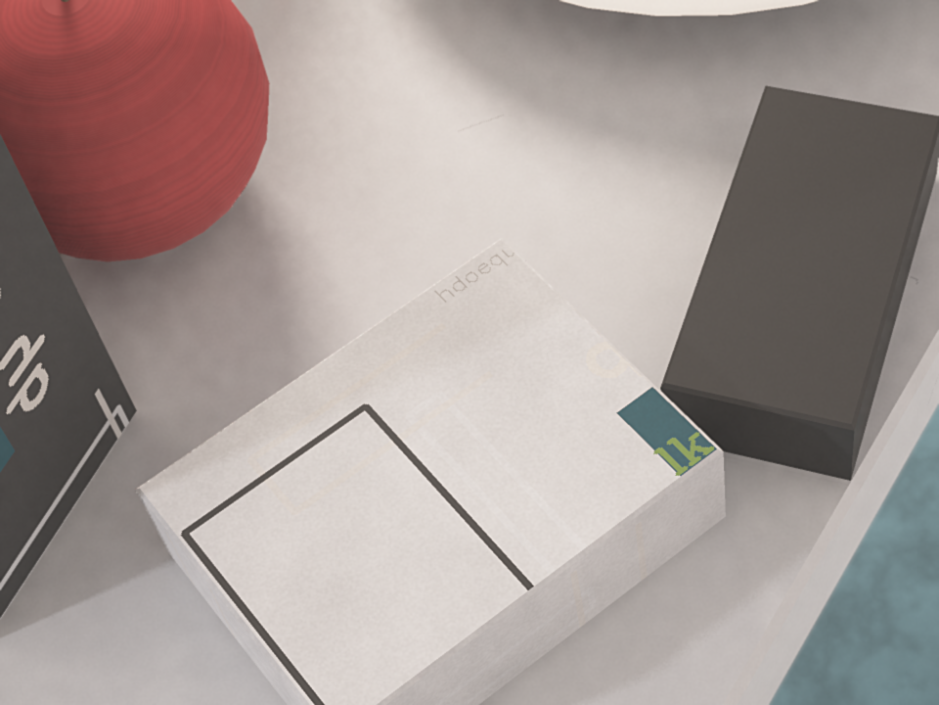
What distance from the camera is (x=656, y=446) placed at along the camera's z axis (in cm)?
37.3

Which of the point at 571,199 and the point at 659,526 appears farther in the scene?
the point at 571,199

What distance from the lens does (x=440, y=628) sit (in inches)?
14.06

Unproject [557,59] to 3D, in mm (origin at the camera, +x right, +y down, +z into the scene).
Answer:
(21, -70, 468)

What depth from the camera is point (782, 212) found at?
40.8 centimetres

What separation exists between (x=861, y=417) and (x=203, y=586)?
0.133 m

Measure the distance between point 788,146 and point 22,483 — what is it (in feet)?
0.573

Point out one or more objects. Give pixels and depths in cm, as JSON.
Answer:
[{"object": "box", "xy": [805, 280], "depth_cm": 39.8}]

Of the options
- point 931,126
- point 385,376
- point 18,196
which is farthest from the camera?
point 931,126

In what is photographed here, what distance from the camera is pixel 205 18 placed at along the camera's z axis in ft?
1.356

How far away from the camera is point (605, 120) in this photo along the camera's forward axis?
45.5cm

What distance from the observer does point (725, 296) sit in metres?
0.398

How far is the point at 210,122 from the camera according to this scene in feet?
1.346

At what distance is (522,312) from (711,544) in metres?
0.060

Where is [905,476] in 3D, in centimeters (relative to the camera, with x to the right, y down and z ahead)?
(26.7, 7.6, 119.8)

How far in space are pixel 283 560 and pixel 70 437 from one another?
62 mm

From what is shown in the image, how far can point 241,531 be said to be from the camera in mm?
374

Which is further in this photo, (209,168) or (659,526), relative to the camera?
(209,168)
